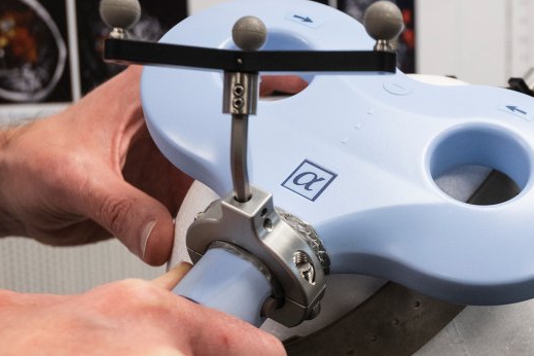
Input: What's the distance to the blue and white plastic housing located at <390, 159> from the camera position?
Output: 45.1 centimetres
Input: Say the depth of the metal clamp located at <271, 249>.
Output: 41.5 centimetres
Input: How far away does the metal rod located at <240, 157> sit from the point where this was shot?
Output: 38.8 centimetres
